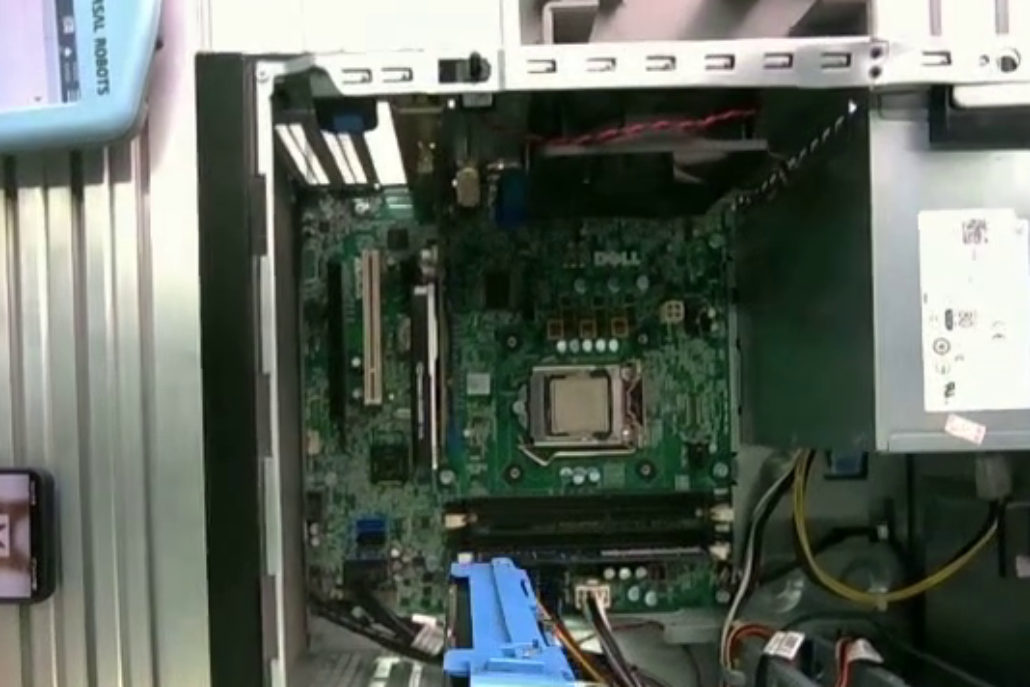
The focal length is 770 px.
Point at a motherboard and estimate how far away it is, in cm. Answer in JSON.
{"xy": [517, 386], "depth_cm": 43.6}
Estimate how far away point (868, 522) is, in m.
0.446
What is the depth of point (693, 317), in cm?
43.5
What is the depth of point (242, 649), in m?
0.280
